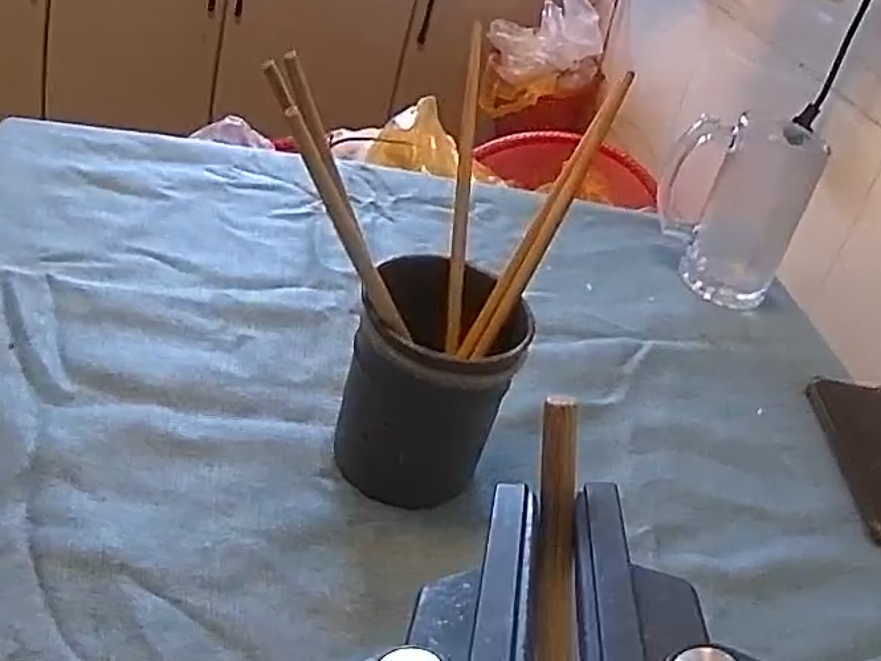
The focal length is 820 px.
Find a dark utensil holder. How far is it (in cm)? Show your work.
Location: (419, 409)
Edge pixels: (353, 354), (495, 415)
Size in pixels = sqrt((495 - 353)^2 + (415 - 354)^2) = 155 px
Physical size: about 7.1 cm
Distance from the camera = focal length * physical size / size in pixels = 820 * 7.1 / 155 = 37.6 cm
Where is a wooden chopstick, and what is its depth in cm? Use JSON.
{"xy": [338, 207], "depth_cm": 30.1}
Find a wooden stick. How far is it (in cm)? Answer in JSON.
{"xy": [456, 266], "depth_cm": 39.4}
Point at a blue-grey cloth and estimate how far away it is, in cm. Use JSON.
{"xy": [58, 505], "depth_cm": 31.1}
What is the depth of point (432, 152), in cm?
99.2
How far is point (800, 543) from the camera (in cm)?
45.6
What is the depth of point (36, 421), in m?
0.343
